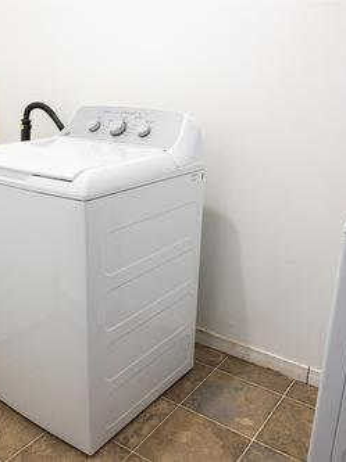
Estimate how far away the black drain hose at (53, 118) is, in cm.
196.7
